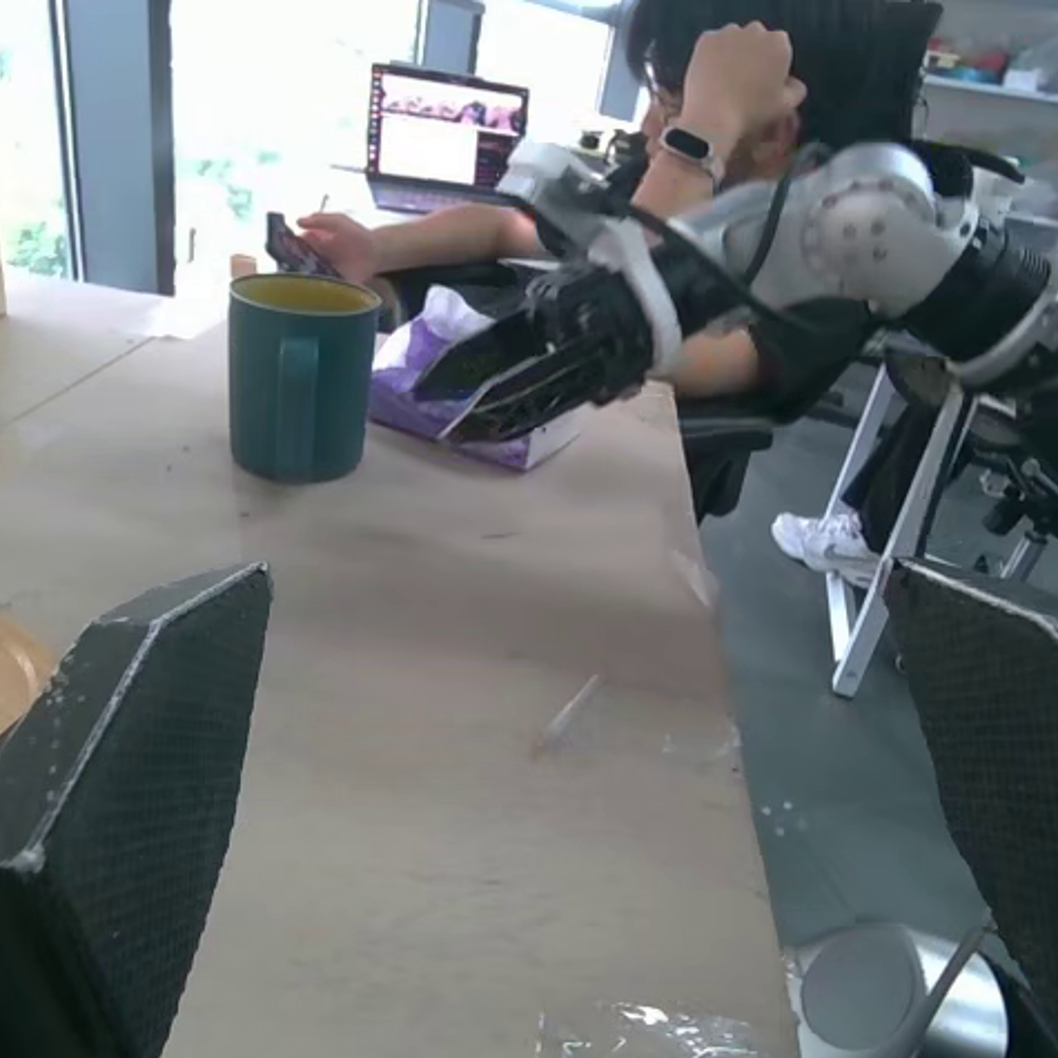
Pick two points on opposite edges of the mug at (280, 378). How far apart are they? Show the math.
Actual size ≈ 6.5 cm
Opposite edges: (230, 378), (368, 378)
Apparent size = 368 − 230 = 138 px
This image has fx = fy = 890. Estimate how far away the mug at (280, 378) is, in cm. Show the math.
Distance from the camera = focal length × actual size ÷ apparent size = 890 × 6.5 ÷ 138 = 41.9 cm
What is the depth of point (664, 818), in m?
0.28
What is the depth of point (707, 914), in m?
0.25
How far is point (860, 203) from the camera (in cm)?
34.5
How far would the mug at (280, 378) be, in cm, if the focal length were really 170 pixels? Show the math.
Distance from the camera = focal length × actual size ÷ apparent size = 170 × 6.5 ÷ 138 = 8.0 cm
